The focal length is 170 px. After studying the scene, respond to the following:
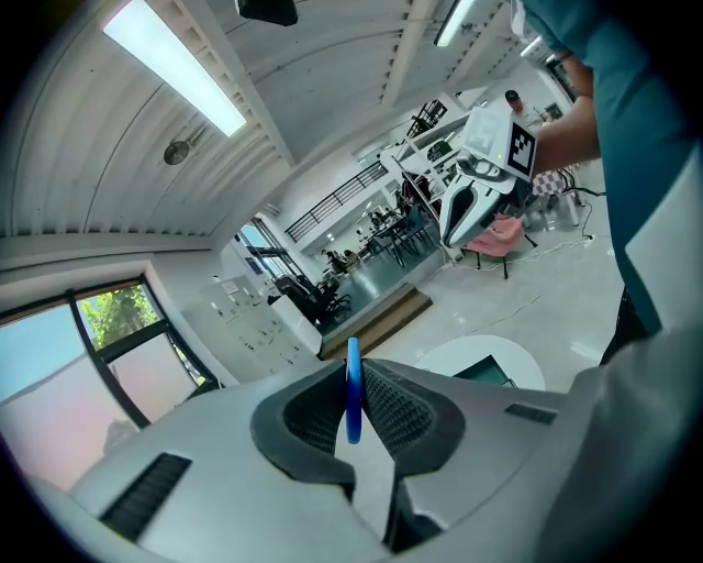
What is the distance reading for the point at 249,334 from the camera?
1.680m

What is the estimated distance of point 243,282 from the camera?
2.203 m

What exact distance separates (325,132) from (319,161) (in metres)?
0.511

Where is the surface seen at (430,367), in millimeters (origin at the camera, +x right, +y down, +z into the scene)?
(343, 386, 633)

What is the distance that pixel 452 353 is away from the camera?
0.619m

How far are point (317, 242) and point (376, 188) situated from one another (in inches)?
107.44

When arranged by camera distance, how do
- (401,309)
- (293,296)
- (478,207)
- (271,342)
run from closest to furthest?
1. (478,207)
2. (271,342)
3. (401,309)
4. (293,296)

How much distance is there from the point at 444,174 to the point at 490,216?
9.310ft

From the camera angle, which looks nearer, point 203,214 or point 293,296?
point 203,214

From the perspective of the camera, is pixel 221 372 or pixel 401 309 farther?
pixel 401 309

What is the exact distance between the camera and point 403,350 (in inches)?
75.74

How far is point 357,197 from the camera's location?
524.5cm

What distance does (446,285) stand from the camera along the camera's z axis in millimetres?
2397

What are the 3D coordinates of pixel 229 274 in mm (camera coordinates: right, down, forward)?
(-2261, -90, 2677)

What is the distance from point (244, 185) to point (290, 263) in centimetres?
366.2

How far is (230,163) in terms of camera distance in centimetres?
161.9

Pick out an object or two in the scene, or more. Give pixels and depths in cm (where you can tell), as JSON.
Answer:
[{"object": "scissors", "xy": [353, 368]}, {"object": "round white table", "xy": [438, 355], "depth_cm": 65.6}, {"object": "container", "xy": [482, 371], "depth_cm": 45.4}]

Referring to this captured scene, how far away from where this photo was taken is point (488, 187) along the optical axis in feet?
0.548
